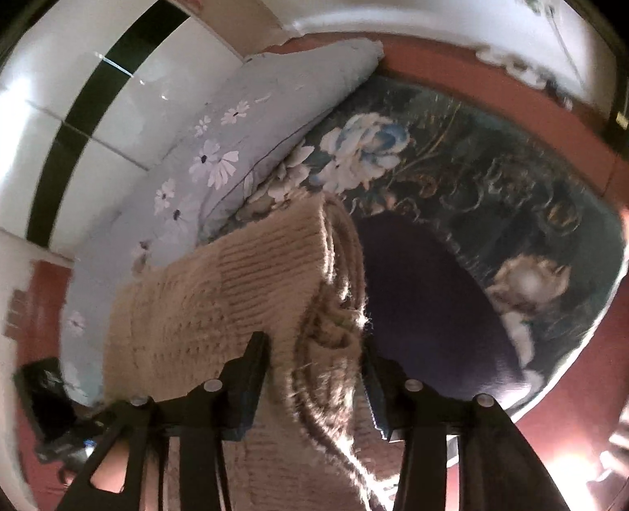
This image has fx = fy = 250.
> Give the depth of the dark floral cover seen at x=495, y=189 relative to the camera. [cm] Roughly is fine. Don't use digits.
Twenty-eight centimetres
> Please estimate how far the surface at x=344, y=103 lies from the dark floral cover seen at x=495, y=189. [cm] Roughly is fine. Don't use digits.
Thirty-nine centimetres
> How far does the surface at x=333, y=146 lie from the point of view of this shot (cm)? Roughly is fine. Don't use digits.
Forty-eight centimetres
